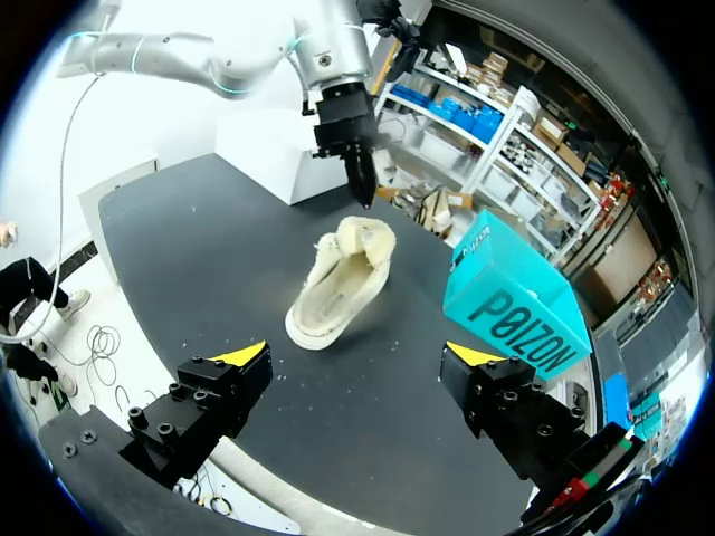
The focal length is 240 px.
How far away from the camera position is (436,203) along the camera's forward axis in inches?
72.10

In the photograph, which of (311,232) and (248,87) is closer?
(248,87)

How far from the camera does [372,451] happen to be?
23.7 cm

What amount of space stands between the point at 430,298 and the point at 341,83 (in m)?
0.427

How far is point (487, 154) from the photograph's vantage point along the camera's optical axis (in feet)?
5.673

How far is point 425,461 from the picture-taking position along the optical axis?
0.787 feet

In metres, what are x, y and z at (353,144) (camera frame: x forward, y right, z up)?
(0.296, -0.007, 0.167)

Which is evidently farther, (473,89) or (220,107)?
(473,89)

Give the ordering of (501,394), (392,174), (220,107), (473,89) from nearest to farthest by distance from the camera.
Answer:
(501,394) < (220,107) < (473,89) < (392,174)

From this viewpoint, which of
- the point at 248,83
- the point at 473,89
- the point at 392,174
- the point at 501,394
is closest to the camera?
the point at 501,394

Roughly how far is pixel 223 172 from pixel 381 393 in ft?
2.086

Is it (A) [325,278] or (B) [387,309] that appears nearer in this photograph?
(A) [325,278]

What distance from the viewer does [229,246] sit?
0.383 meters

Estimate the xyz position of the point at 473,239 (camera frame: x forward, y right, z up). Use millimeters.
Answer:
(525, 278, 64)

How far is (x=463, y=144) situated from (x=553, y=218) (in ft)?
3.790

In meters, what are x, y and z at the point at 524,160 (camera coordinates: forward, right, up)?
(1.570, 1.482, 0.942)

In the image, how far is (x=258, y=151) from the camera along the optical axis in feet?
1.631

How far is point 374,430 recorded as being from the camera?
0.260 meters

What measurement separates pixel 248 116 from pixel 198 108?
15.22 inches

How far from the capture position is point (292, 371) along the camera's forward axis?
0.283m

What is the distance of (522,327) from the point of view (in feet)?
1.269

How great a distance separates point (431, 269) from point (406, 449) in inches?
16.00

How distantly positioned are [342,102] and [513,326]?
1.627 feet
